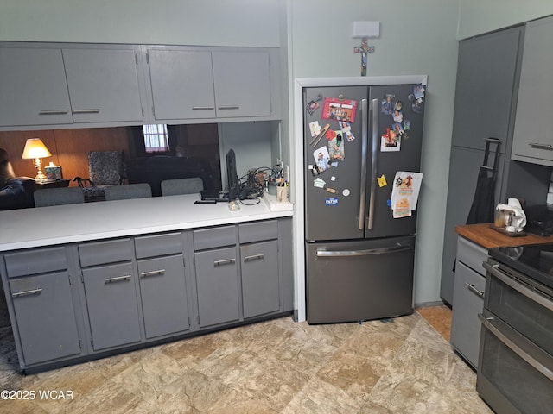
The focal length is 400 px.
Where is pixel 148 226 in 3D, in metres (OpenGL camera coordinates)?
(-0.84, -0.13, -2.60)

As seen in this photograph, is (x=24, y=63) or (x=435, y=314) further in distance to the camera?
(x=435, y=314)

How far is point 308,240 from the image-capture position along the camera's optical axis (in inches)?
113

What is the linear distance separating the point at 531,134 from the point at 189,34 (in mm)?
2267

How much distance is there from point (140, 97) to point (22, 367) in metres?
1.95

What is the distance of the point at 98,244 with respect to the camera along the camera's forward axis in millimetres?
2516

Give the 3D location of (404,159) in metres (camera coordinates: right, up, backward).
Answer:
(0.89, 0.33, -2.77)

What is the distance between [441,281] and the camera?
325 cm

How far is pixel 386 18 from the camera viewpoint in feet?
8.68

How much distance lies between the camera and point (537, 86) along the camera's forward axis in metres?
2.18

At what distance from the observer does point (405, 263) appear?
118 inches

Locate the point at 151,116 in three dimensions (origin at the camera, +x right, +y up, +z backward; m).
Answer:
(-0.90, 0.65, -2.86)

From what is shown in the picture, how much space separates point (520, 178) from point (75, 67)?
117 inches

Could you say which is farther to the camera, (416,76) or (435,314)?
(435,314)

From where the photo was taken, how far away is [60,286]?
250 centimetres

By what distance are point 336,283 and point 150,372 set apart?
1.41m

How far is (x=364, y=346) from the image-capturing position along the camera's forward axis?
280 centimetres

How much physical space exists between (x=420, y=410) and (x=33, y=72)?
124 inches

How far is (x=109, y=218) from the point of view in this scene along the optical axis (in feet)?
9.14

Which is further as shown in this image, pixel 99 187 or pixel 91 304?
pixel 99 187

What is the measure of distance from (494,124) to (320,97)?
1.12 meters
